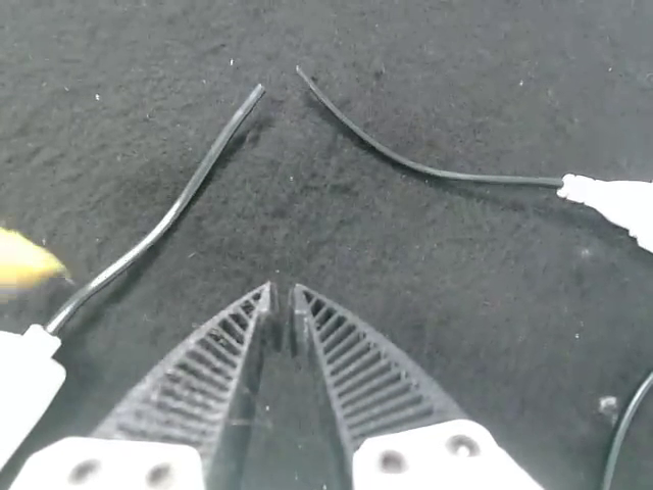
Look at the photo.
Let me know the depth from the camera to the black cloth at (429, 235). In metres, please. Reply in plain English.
The range from the camera to the black cloth at (429, 235) is 0.192 metres.
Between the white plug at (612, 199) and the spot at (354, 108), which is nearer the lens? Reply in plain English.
Depth-wise, of the spot at (354, 108) and the white plug at (612, 199), the nearer is the white plug at (612, 199).
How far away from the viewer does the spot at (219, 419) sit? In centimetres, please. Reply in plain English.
The spot at (219, 419) sits 8.5 centimetres from the camera.
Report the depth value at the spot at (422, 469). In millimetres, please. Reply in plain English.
The distance between the lens and the spot at (422, 469) is 73 millimetres.
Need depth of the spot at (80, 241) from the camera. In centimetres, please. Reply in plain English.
From the lens, the spot at (80, 241) is about 18.9 centimetres away.
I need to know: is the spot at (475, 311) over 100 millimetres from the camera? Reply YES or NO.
YES
